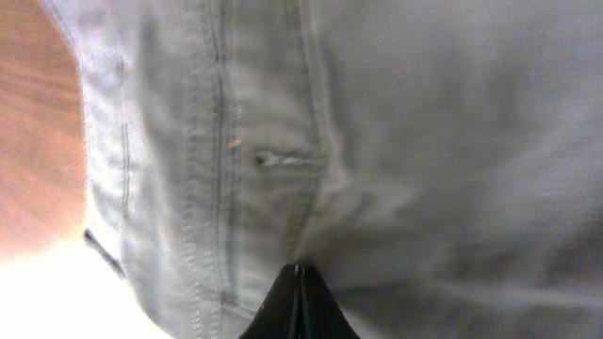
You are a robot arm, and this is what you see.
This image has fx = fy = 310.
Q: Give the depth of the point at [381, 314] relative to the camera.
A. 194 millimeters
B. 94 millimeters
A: B
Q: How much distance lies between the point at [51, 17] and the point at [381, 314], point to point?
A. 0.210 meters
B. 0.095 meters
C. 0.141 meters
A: A
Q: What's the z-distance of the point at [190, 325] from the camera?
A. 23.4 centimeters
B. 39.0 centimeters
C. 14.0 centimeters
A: C
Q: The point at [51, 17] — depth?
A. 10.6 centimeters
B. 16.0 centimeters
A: B
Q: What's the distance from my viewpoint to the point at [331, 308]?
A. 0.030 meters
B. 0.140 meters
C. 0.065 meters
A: C
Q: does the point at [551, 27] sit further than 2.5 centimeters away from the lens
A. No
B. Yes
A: B
